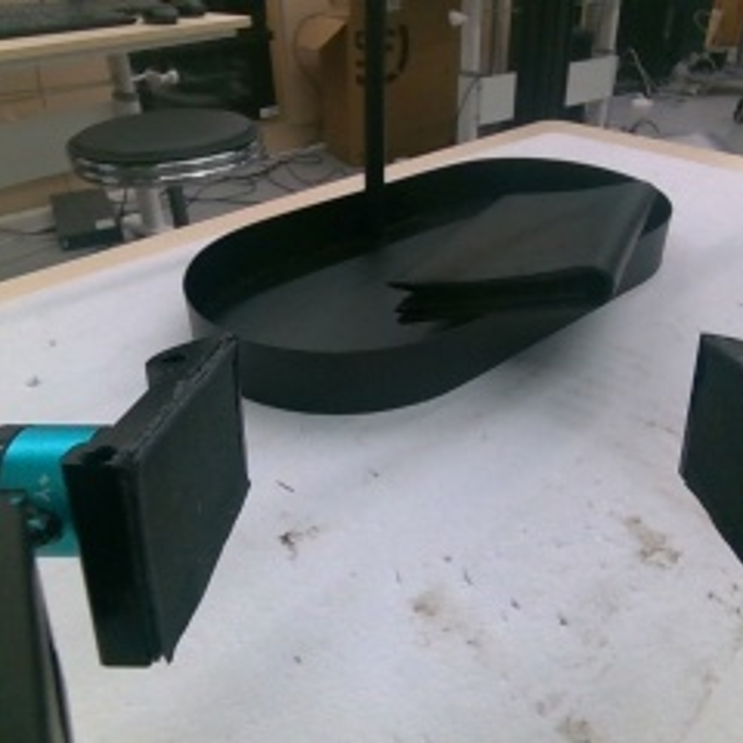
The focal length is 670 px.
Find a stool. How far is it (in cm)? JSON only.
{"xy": [162, 147], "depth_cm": 104.3}
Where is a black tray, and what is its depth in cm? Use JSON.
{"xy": [283, 286], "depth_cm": 36.7}
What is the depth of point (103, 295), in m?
0.367
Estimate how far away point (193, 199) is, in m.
2.356
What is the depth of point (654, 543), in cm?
21.5
